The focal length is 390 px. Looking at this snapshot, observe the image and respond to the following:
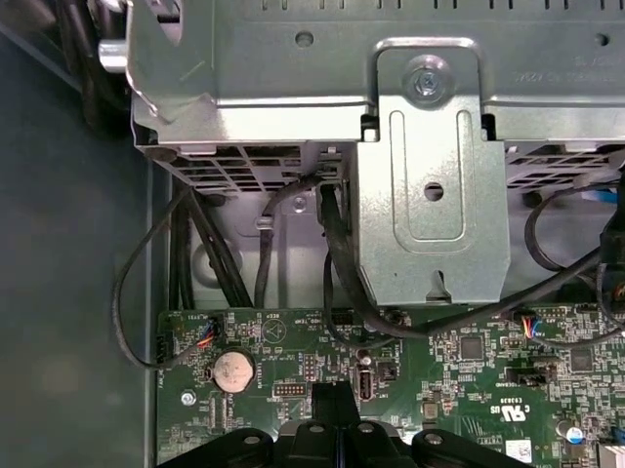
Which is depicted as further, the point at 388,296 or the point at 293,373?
the point at 293,373

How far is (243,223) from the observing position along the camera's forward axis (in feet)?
0.729

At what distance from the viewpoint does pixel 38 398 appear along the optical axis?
0.117m

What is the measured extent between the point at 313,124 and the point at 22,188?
89 mm

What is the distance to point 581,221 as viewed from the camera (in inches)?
8.68

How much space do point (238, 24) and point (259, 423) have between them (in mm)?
179

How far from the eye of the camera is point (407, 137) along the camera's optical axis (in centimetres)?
12.5

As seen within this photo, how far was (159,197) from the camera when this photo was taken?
203 millimetres

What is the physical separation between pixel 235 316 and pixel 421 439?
120mm

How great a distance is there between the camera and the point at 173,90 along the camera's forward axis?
3.36 inches

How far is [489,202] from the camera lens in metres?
0.123

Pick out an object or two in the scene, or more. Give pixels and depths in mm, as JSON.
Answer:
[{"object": "coin battery", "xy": [234, 370], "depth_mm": 193}, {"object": "metal drive cage", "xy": [421, 165], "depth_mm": 124}]

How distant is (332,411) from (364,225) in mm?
62

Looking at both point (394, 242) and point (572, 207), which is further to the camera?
point (572, 207)

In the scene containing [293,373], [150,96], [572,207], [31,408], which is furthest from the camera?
[572,207]

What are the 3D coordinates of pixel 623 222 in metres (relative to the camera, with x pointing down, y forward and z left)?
(-0.006, 0.154, -0.126)

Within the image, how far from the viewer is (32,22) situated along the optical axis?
113 mm

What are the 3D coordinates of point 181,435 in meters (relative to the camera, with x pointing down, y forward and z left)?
(0.101, 0.196, 0.066)
